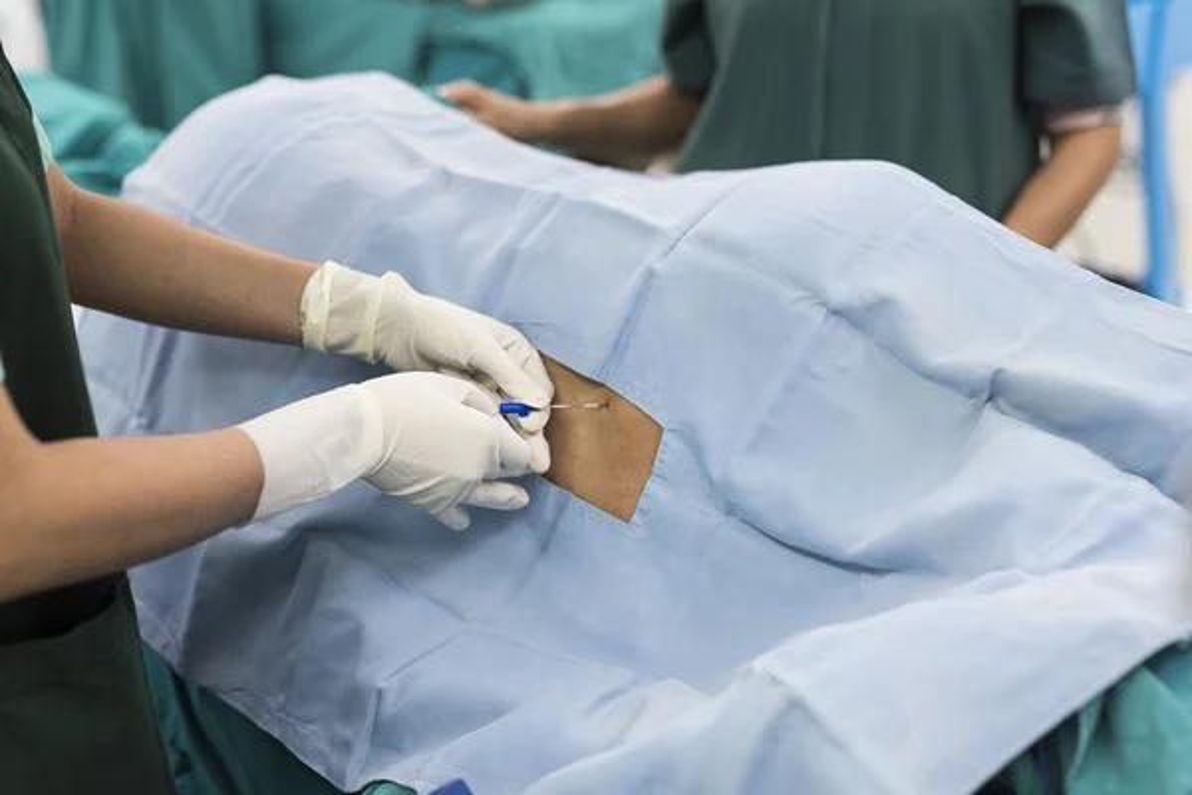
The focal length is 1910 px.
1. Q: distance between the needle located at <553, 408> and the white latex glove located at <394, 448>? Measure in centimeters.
About 15.1 cm
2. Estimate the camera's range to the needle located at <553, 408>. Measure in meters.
About 1.331 m
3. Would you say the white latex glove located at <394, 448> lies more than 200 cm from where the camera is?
No
